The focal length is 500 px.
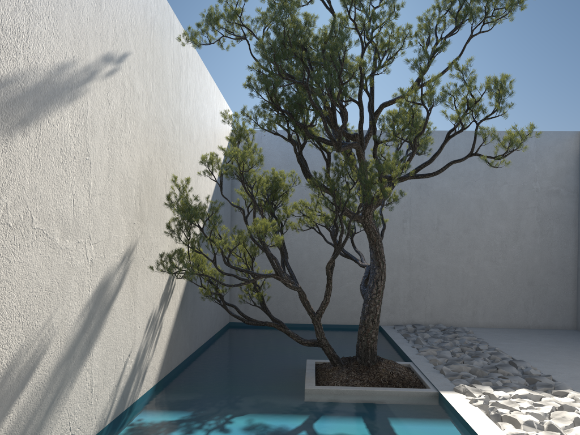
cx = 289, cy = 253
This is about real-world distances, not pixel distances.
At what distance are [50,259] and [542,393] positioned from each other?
342 centimetres

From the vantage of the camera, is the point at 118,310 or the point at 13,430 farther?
the point at 118,310

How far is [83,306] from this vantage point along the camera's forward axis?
102 inches

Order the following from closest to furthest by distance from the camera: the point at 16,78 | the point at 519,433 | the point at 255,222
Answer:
the point at 16,78 < the point at 519,433 < the point at 255,222

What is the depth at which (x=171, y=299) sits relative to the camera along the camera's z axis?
4210mm

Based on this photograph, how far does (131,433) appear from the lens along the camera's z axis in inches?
116

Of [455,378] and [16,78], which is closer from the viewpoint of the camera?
[16,78]

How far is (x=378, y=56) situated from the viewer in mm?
3443

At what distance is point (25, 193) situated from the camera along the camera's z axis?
207cm

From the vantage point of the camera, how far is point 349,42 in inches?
112

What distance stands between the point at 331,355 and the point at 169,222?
5.80 ft

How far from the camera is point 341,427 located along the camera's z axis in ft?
10.1

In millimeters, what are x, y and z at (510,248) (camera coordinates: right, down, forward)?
(3069, -76, 6988)

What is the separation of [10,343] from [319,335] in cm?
257

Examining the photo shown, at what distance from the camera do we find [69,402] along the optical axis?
2464 millimetres

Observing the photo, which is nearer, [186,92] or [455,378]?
[455,378]

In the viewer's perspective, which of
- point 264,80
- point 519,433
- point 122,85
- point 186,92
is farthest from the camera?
point 186,92

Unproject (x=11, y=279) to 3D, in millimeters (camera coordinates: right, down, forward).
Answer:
(-1098, 101, 1973)

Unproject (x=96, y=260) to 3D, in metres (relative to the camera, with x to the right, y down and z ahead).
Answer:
(-1.06, 0.04, 2.74)

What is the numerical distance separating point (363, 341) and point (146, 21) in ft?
9.52

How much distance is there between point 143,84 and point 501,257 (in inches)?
215

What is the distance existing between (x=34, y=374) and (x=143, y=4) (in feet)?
8.43

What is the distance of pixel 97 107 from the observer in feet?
8.94
